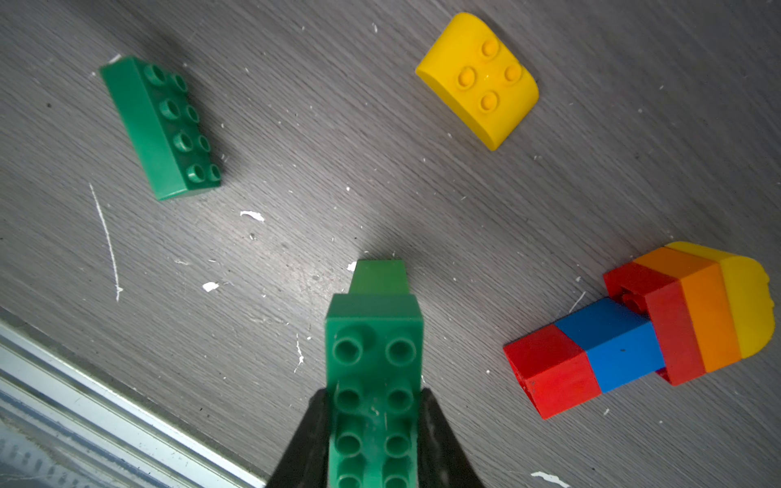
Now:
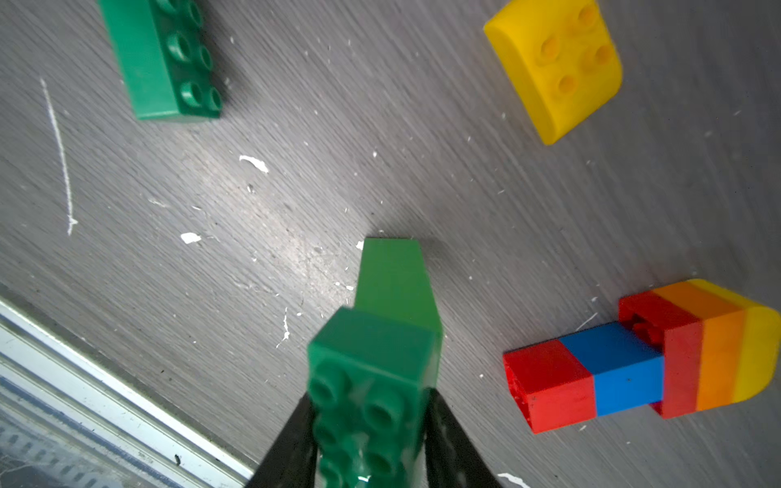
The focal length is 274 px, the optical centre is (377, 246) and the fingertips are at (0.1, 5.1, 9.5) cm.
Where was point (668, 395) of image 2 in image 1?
[670, 360]
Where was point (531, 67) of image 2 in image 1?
[455, 94]
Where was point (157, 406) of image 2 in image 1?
[200, 443]
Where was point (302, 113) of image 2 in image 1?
[284, 168]
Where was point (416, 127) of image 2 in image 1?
[377, 160]
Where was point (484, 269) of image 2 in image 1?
[465, 269]
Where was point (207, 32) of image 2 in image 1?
[203, 124]
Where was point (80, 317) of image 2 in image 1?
[131, 370]
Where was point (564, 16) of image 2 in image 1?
[471, 50]
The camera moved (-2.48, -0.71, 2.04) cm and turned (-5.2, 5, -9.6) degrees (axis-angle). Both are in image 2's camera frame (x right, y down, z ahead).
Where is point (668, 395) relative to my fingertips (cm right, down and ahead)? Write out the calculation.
Match in image 1: (670, 360)
Lens distortion: small
Without the rotation = (670, 360) rotated by (5.2, -5, 9.6) degrees = (596, 364)
Shift in x = 596 - 668 = -72 px
Pixels from centre = 596 - 377 = 219 px
Depth = (focal length * move right - pixels from centre * move ahead) / shift = (274 * (-2.48) - 219 * 2.04) / (-72) = (-679.52 - 446.76) / (-72) = -1126.28 / (-72) = 15.6 cm
Right of the camera ≈ 16.7 cm
Down from the camera ≈ 7.9 cm
From the fingertips = (right, down, depth) - fingertips = (16.7, 7.9, 15.6) - (0.1, 5.1, 9.5) = (16.6, 2.8, 6.1) cm
Between the fingers? no
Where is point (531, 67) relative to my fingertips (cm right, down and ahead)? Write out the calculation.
Match in image 1: (455, 94)
Lens distortion: small
Without the rotation = (455, 94) rotated by (5.2, -5, 9.6) degrees = (460, 78)
Shift in x = 460 - 531 = -71 px
Pixels from centre = 460 - 377 = 83 px
Depth = (focal length * move right - pixels from centre * move ahead) / shift = (274 * (-2.48) - 83 * 2.04) / (-71) = (-679.52 - 169.32) / (-71) = -848.84 / (-71) = 12.0 cm
Right of the camera ≈ 6.8 cm
Down from the camera ≈ -7.3 cm
From the fingertips = (right, down, depth) - fingertips = (6.8, -7.3, 12.0) - (0.1, 5.1, 9.5) = (6.7, -12.4, 2.5) cm
Between the fingers? no
